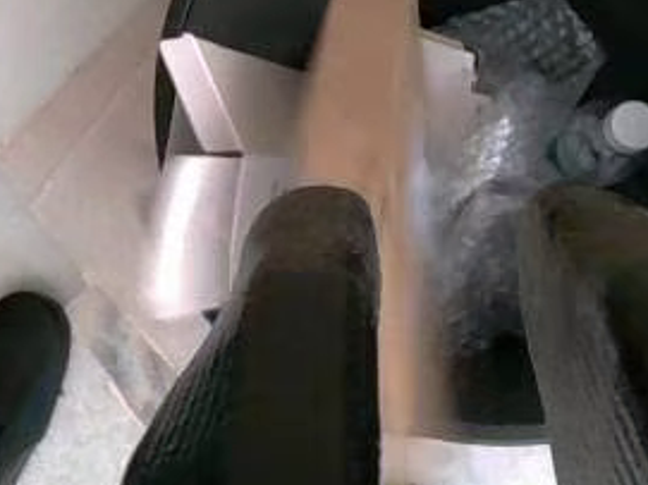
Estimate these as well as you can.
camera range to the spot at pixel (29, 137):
713 millimetres
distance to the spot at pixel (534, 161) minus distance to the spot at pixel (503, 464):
-102 millimetres
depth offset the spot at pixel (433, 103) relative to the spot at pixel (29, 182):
-120 millimetres
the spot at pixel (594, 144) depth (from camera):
563 millimetres
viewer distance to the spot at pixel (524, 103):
585 millimetres
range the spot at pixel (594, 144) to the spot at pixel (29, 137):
407 millimetres
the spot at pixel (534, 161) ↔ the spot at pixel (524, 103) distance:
37 millimetres
